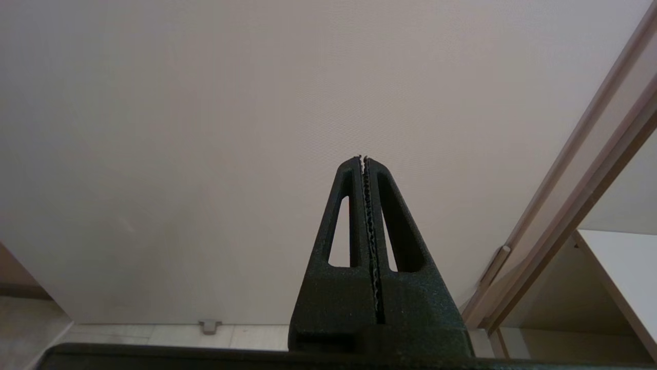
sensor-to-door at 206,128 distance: 455mm
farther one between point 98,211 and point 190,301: point 190,301
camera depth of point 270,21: 369mm
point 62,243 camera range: 611mm
